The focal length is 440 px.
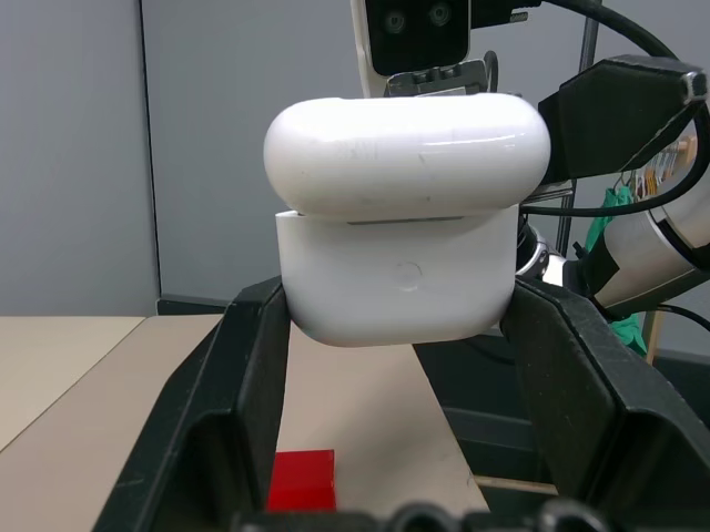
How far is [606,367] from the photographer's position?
6.3cm

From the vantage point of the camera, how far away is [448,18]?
0.547ft

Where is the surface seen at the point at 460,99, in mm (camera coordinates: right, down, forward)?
(19, -30, 77)

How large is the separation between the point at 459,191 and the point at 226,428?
0.053 m

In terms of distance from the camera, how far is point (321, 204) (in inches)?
3.00

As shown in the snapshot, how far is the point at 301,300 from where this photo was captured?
92mm

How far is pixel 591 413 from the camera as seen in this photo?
63 millimetres

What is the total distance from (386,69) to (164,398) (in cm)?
15.8

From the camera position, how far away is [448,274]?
3.55 inches

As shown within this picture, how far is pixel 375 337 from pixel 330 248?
0.022 metres

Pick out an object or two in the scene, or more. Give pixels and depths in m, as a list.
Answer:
- white case [402, 216]: 0.080 m

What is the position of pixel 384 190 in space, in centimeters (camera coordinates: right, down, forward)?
(0.5, -1.3, 7.4)

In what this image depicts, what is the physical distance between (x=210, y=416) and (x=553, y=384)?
5.5 cm

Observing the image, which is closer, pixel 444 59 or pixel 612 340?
pixel 612 340

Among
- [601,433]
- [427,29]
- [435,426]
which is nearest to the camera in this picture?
[601,433]

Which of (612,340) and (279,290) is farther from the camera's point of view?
(279,290)

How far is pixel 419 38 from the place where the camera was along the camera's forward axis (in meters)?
0.172

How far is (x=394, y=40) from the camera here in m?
0.173
